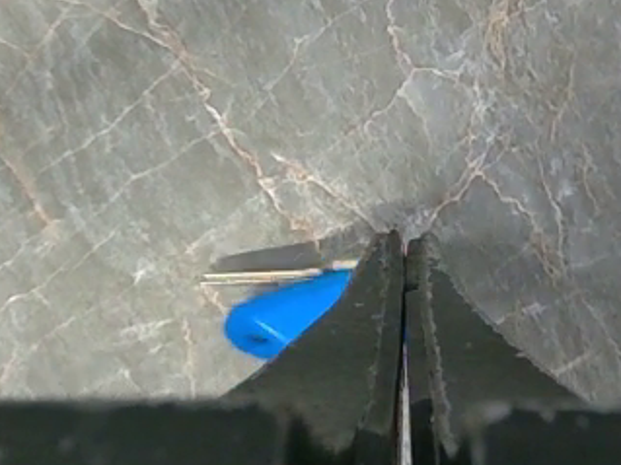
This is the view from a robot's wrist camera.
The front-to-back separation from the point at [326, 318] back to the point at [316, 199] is 80 mm.
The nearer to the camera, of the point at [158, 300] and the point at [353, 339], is the point at [353, 339].
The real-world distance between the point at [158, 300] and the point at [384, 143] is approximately 64 mm.
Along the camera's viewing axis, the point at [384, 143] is 179 mm out.
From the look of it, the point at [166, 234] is 195 mm from the camera.
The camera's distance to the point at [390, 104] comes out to 177 mm.
